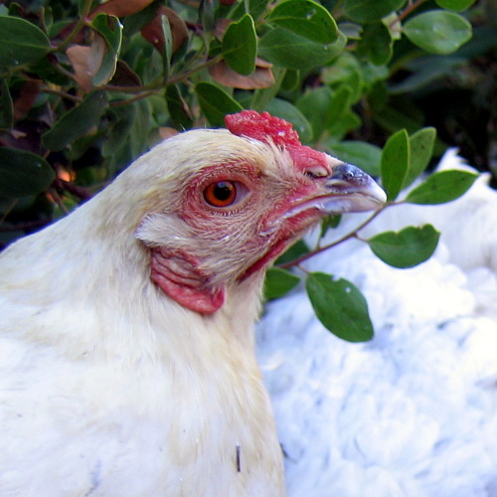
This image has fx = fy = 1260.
- What's the biggest dimension of the green leaf at (x=298, y=50) (millimeters)?
- 26 millimeters
